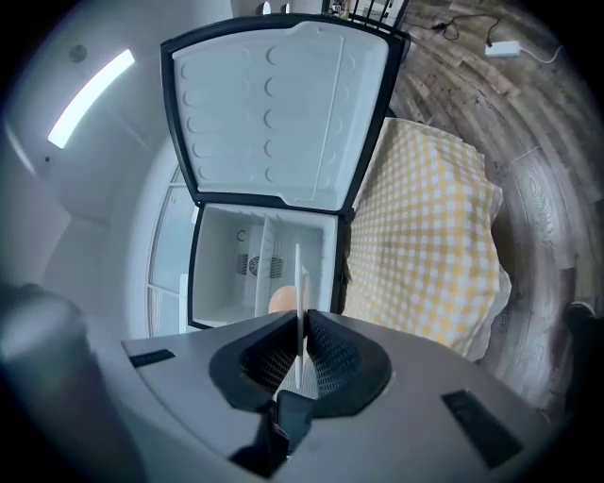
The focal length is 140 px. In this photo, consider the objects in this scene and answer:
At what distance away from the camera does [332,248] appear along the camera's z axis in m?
0.41

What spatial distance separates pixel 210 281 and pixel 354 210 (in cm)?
52.9

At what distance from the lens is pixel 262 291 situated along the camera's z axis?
0.47m

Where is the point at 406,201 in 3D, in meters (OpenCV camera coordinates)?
(0.163, -0.064, 0.192)

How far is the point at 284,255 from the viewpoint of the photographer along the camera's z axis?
0.60 metres

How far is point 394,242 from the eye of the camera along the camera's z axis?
0.713 feet

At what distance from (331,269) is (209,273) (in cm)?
40.6

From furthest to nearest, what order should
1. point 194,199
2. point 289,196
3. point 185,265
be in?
1. point 185,265
2. point 194,199
3. point 289,196

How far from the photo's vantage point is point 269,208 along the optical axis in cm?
40.4

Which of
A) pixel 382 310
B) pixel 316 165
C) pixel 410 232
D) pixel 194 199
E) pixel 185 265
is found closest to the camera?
pixel 410 232

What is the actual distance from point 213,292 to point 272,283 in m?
0.23

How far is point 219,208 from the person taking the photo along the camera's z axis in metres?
0.41

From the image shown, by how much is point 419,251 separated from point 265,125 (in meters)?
0.34

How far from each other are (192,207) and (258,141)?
137.8 cm

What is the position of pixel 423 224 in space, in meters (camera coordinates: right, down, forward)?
(0.161, -0.024, 0.156)

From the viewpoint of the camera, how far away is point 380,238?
25.9 cm

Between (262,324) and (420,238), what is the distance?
20.7cm

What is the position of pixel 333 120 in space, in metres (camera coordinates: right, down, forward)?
(0.056, -0.218, 0.208)

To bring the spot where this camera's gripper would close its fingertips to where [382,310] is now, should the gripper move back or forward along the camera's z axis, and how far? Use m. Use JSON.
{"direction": "forward", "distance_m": 0.111}

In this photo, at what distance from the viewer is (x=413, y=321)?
0.479ft

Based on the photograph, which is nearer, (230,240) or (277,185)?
(277,185)

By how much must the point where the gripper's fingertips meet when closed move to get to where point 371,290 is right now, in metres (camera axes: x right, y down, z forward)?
(0.149, 0.046, 0.163)

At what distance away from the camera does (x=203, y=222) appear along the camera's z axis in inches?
15.54

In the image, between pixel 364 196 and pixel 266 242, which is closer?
pixel 364 196

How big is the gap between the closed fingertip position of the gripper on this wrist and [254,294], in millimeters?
532

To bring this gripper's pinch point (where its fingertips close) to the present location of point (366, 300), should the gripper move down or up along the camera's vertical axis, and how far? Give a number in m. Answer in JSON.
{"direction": "down", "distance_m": 0.072}

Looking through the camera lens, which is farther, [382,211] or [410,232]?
[382,211]
